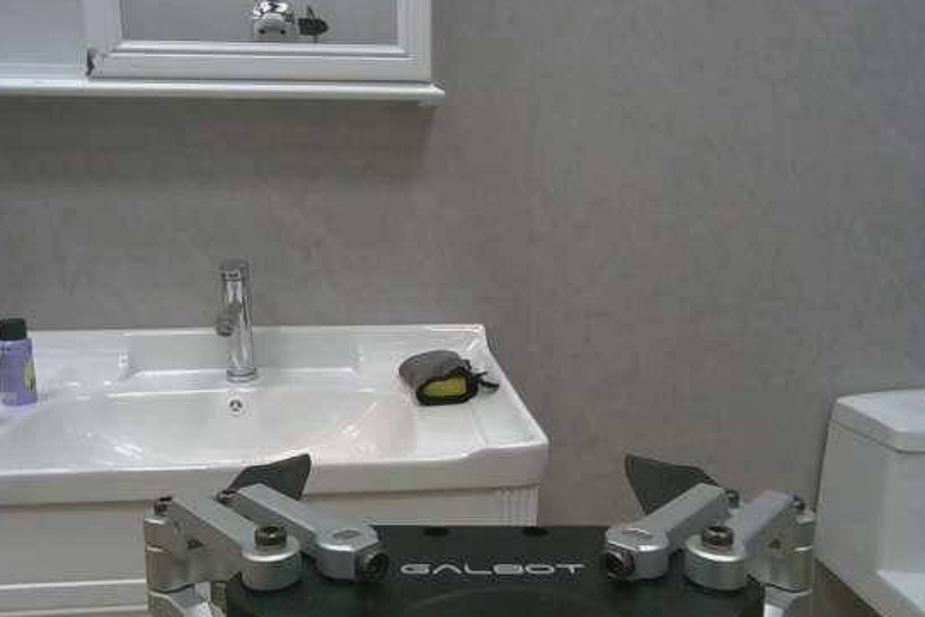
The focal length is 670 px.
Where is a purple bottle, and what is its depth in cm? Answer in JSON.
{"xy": [14, 345], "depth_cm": 92.0}
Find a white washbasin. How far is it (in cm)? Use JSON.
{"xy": [140, 408], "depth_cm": 100.8}
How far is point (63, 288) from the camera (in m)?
1.08
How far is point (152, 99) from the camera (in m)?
1.04
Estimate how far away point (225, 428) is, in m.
1.02
